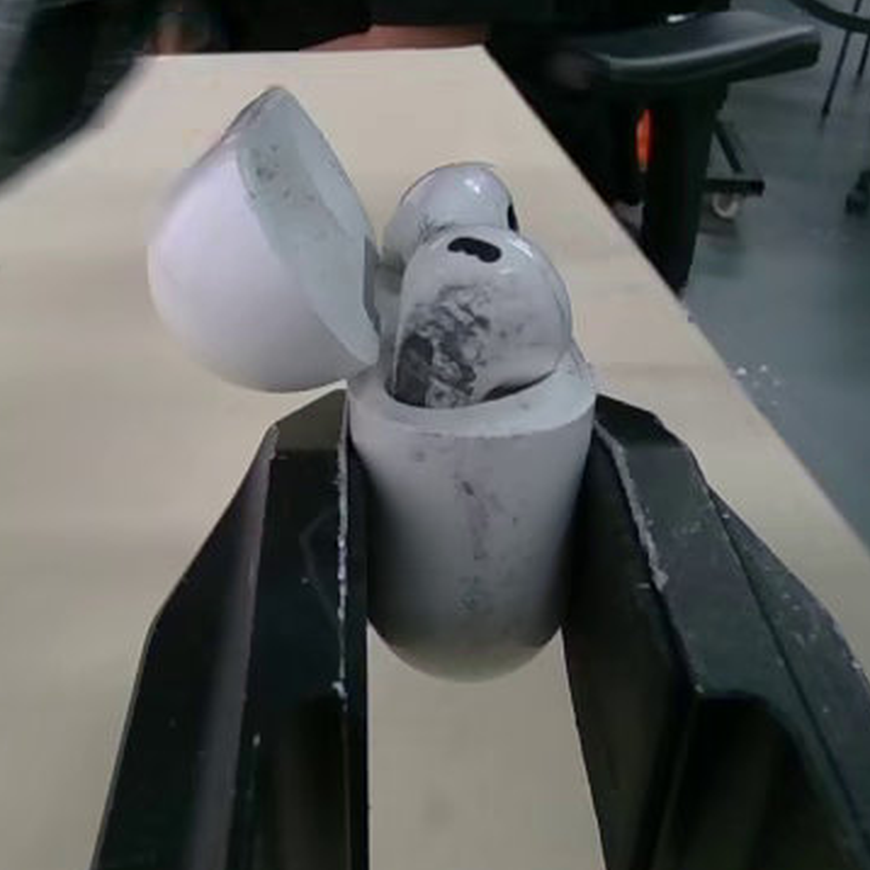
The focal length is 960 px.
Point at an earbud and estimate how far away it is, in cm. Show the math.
Position in the image: (482, 331)
Edges: (478, 227), (478, 402)
Span in pixels = 402 - 227 = 175 px
Actual span ≈ 1.4 cm
Depth = focal length × actual span / span in pixels = 960 × 1.4 / 175 = 7.7 cm
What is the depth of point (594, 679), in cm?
7.3
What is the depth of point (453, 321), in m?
0.070
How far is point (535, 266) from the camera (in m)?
0.074
